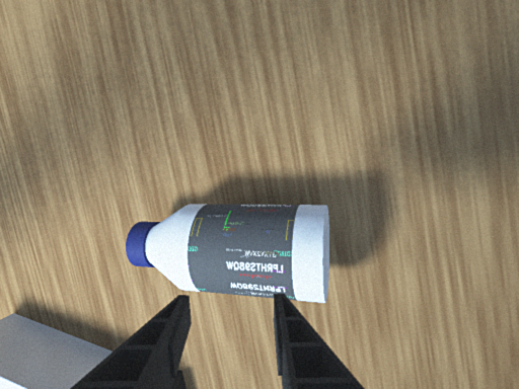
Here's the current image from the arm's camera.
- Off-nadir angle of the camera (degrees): 18 deg
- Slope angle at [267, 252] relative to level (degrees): 16 deg
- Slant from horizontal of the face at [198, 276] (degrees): 19 deg
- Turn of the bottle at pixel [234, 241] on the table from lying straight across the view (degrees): 2 deg
